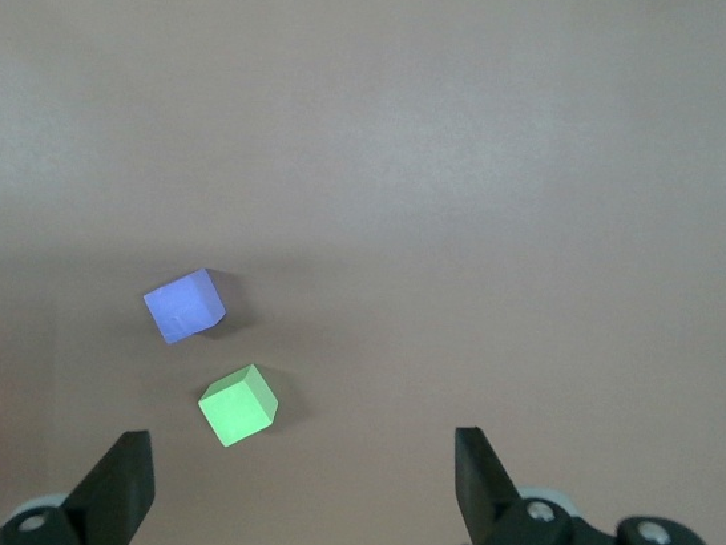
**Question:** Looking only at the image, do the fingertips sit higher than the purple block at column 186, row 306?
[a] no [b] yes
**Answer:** a

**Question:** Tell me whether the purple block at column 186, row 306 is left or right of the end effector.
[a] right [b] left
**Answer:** b

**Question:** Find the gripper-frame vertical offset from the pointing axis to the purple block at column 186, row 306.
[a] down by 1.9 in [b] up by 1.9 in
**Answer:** a

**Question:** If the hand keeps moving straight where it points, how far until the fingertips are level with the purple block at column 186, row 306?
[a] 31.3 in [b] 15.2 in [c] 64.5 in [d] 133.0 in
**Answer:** b

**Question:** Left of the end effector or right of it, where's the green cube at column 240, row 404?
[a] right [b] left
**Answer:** b

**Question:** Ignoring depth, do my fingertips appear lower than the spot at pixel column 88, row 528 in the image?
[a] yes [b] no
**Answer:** b

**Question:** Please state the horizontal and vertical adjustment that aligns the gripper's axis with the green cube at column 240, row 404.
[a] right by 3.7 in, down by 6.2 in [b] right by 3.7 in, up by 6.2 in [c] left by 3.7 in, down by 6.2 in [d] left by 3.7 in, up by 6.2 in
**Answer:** c

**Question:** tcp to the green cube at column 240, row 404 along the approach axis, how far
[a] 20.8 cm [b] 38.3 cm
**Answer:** b

